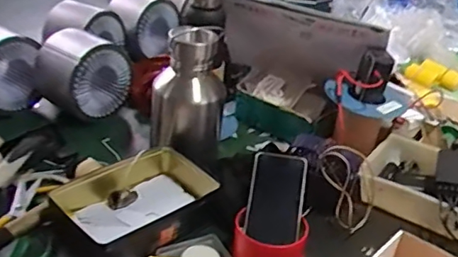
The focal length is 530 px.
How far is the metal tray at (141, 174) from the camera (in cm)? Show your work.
Endpoints: (49, 196), (218, 183)
True size ~ 25.8 cm
Size in the image = sqrt((218 - 49)**2 + (196 - 183)**2) = 169 px
Depth = focal length * true size / size in the image = 530 * 25.8 / 169 = 80.9 cm
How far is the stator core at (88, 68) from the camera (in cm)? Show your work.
Endpoints: (35, 74), (131, 74)
True size ~ 18.8 cm
Size in the image = 131 - 35 = 96 px
Depth = focal length * true size / size in the image = 530 * 18.8 / 96 = 103.8 cm
